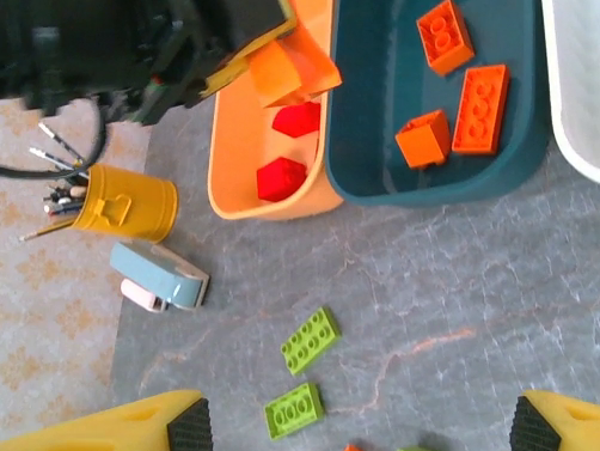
Side of the orange brick seen at (485, 84) the gripper is on (as seen in the image): left
Toward the small green brick seen at (318, 334), the orange brick seen at (485, 84) must move in the image in this vertical direction: down.
from the camera's view, the orange brick seen at (485, 84) is, relative to the small green brick seen at (318, 334), on the right.
